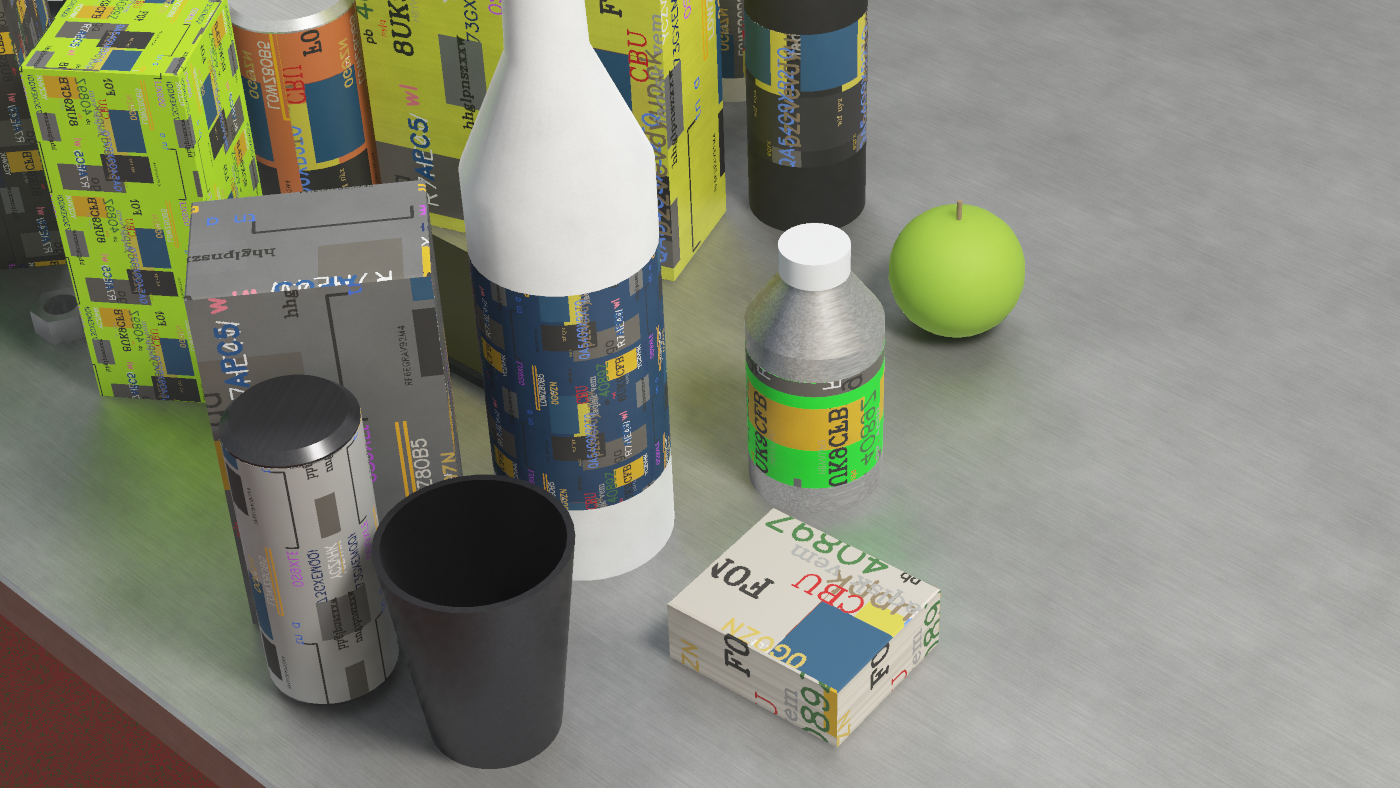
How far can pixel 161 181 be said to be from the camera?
3.358 ft

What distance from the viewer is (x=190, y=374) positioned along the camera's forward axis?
1.092 meters

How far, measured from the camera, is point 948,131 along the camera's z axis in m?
1.261

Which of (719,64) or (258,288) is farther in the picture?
(719,64)

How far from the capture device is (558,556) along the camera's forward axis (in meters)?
0.903

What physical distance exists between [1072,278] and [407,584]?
0.405 meters

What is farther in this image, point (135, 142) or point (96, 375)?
point (96, 375)

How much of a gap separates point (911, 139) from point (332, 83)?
0.309 metres

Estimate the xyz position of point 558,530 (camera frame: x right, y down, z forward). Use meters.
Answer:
(-0.054, 0.052, 0.897)

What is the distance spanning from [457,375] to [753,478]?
0.162 m

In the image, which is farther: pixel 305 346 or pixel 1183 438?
pixel 1183 438

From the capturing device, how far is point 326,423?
0.877 m

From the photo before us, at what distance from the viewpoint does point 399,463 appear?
0.942m

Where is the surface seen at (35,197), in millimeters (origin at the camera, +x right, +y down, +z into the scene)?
(-328, -97, 1166)

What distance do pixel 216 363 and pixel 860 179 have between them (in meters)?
0.405

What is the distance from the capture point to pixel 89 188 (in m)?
1.032

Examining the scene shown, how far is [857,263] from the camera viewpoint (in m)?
1.171
